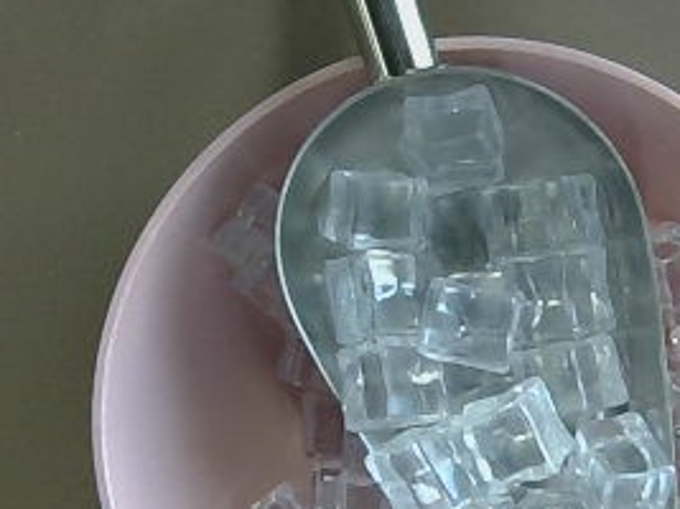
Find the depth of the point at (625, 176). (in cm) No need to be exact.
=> 28 centimetres
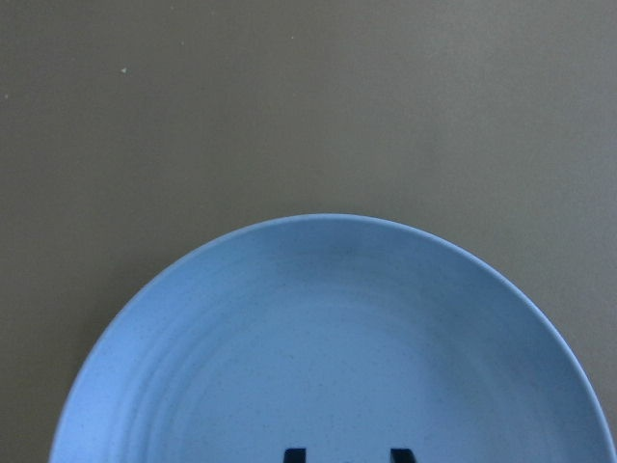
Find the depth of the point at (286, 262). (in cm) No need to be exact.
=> 20 centimetres
